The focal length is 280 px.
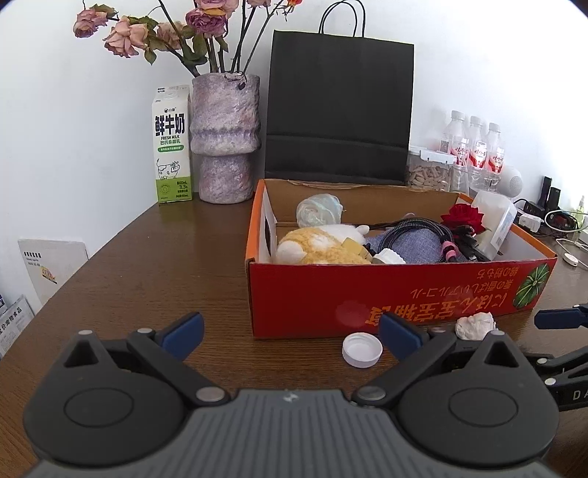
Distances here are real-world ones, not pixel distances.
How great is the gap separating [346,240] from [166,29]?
1.605 ft

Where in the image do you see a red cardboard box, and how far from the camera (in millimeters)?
(397,291), 186 millimeters

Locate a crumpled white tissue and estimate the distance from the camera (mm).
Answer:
(475, 325), 192 mm

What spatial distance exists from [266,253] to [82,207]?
2.272 feet

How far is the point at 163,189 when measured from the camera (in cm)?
49.1

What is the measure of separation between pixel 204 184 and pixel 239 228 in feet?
0.51

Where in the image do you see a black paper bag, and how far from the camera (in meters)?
(338, 110), 0.425 meters

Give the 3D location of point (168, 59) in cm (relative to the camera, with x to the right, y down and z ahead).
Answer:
(-27.2, -41.3, 45.8)

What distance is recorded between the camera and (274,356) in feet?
0.63

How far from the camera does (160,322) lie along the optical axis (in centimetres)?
21.3

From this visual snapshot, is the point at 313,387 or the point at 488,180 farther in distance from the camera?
the point at 488,180

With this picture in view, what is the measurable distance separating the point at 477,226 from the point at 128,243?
455 millimetres

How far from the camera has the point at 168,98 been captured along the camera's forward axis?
42.1 cm

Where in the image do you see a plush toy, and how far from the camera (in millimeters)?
[320, 246], 230 millimeters

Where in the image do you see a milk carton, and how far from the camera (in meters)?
(172, 147), 0.460 meters

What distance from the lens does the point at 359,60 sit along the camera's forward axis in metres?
0.38

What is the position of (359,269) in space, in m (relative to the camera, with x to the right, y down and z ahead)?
(0.044, 0.015, 0.175)

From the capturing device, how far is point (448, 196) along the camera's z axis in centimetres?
39.4

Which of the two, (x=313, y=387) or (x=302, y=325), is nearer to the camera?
(x=313, y=387)

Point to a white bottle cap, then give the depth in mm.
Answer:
(362,349), 185 mm

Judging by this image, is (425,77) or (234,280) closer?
(234,280)

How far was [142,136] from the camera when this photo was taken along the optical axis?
21.08 inches

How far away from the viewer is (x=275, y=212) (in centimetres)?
39.2
